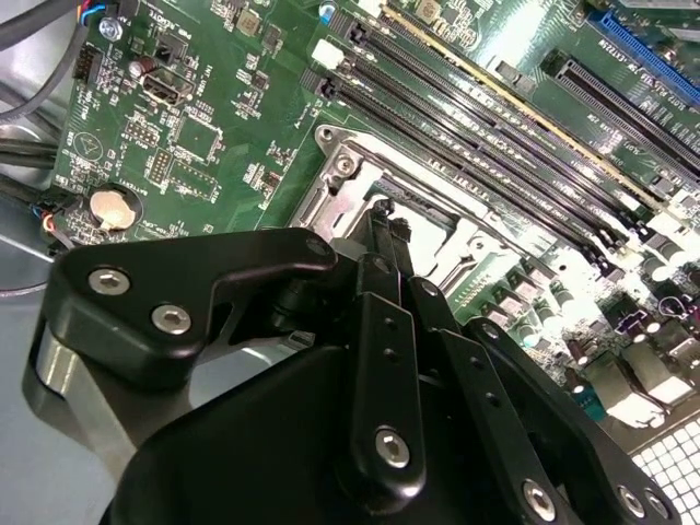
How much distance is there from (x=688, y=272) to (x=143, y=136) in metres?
0.254

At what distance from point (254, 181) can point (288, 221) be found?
0.076 ft

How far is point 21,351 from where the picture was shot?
171mm

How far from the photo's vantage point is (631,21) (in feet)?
0.431

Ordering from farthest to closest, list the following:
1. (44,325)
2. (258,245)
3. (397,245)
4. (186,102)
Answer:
(186,102) → (397,245) → (258,245) → (44,325)

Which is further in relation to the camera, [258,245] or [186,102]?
[186,102]

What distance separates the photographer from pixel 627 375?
21.5cm

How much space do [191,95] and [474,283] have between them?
0.151 m

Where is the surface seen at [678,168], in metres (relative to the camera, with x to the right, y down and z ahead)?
(0.128, -0.035, 0.165)

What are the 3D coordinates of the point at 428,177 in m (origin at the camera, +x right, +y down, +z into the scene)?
(0.033, -0.035, 0.181)

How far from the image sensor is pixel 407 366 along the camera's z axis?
82 mm

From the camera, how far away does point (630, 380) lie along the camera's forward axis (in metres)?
0.213

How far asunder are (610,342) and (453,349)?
0.175m

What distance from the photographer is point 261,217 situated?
197 mm

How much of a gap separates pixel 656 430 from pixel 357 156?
0.652 ft

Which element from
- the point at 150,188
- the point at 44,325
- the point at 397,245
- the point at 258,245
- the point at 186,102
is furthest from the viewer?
the point at 150,188

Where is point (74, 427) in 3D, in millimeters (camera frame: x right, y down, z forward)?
(-49, 30, 77)

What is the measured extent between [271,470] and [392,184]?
0.460 feet

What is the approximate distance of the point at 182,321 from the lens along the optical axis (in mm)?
71

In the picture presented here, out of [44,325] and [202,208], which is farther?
[202,208]

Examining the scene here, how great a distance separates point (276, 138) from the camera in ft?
0.583

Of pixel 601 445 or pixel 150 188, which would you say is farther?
pixel 150 188

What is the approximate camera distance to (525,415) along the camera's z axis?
0.322 feet
